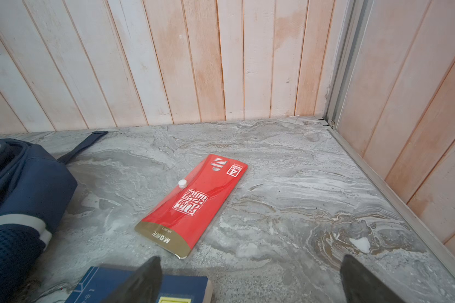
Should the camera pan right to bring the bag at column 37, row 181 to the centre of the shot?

no

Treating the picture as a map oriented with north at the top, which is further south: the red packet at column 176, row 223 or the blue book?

the blue book

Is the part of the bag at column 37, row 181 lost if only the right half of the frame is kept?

yes

